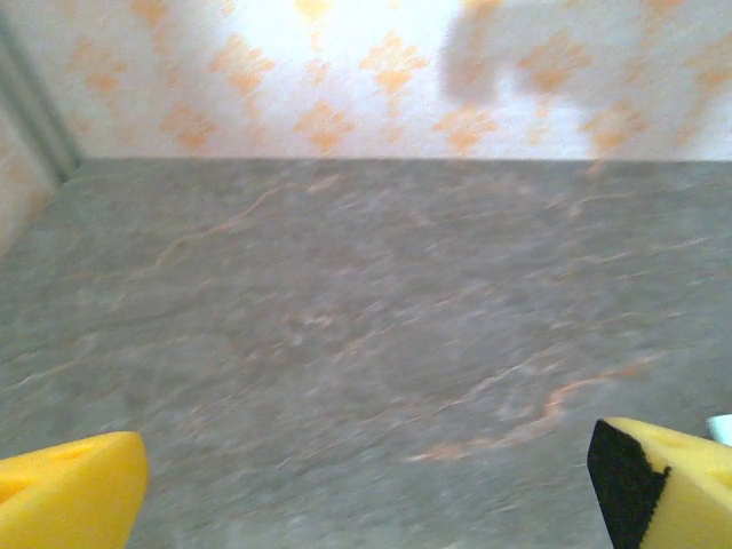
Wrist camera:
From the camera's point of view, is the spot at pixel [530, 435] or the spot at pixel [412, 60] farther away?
The spot at pixel [412, 60]
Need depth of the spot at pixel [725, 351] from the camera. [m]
0.303 m
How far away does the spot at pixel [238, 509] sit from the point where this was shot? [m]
0.248 m
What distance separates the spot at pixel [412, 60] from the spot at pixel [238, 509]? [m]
0.378 m
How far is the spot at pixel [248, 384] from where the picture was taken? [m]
0.301 m
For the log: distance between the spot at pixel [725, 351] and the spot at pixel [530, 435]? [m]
0.156 m
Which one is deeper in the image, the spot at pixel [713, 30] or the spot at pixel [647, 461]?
The spot at pixel [713, 30]
